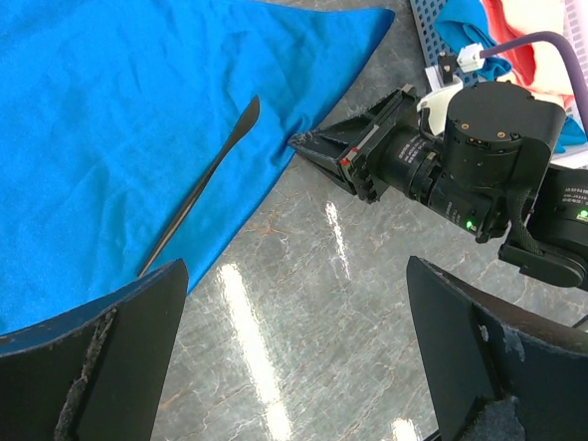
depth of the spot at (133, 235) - 13.4 inches
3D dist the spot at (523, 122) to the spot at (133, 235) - 12.1 inches
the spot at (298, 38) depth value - 17.0 inches
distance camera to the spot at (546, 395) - 2.5 inches
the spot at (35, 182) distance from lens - 12.2 inches
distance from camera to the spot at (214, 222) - 14.6 inches
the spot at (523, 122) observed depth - 9.2 inches
